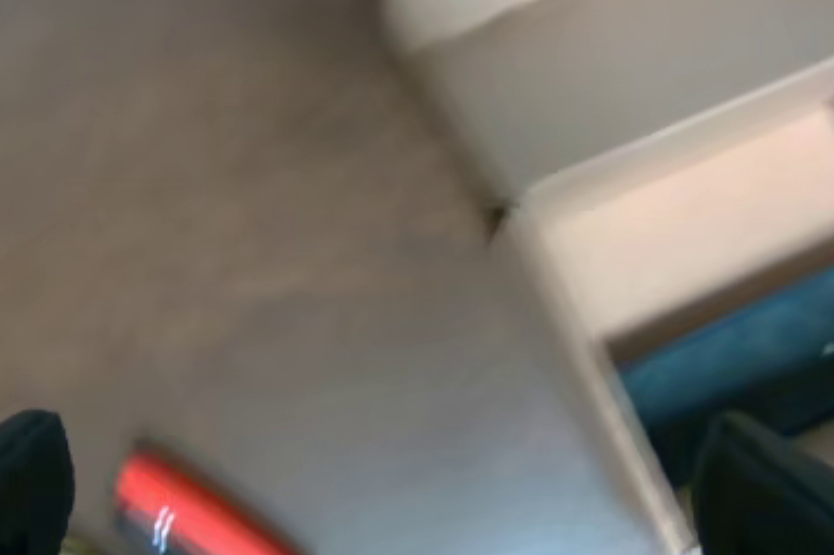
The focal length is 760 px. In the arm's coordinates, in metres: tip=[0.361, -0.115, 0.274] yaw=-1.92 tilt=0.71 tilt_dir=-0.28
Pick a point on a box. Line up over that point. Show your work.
Box: pixel (732, 113)
Where the gripper would land: (407, 397)
Gap right in the picture ≈ 0.130 m
Gap up in the picture ≈ 0.112 m
Picture right, in the arm's axes = (cos(yaw), sin(yaw)) = (cos(-1.92), sin(-1.92)) = (-0.342, -0.940)
Picture up, in the arm's axes = (-sin(yaw), cos(yaw)) = (0.940, -0.342)
Move = gap right · picture right + gap up · picture up = 0.130 · (-0.342, -0.940) + 0.112 · (0.940, -0.342) = (0.061, -0.161) m
Goal = tip + move = (0.361, -0.115) + (0.061, -0.161) = (0.422, -0.276) m
Length of the move = √(0.061² + (-0.161)²) = 0.172 m
Lined up before moving (within 0.02 m)? 0.172 ≥ 0.02, so no
